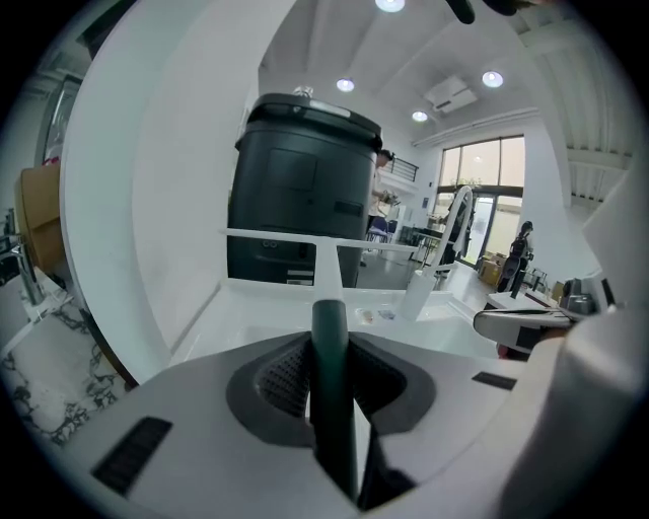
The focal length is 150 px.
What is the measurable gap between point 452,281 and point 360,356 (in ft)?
10.48

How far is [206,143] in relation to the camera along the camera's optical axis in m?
0.16

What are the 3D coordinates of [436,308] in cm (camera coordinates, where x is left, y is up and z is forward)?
(-33.0, -15.3, 38.8)

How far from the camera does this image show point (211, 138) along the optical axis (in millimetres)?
170

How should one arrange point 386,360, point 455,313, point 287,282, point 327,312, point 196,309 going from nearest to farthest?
point 386,360
point 327,312
point 196,309
point 455,313
point 287,282

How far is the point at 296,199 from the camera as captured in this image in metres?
0.47

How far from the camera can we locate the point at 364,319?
12.17 inches

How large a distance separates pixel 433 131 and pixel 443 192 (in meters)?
2.36

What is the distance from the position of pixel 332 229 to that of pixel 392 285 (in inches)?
61.89

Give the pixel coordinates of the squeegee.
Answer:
[332, 405]

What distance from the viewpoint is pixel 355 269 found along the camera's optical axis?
2.107ft

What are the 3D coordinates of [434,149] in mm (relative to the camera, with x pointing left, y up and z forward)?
(-4074, 4080, 4328)

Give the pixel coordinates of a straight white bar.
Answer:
[295,238]

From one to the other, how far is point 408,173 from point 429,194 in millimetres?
1104

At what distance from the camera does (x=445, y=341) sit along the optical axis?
35.6 centimetres

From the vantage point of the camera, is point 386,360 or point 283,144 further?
point 283,144

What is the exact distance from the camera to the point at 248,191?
17.15 inches

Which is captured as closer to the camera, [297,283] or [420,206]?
[297,283]

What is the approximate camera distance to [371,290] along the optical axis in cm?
38.2
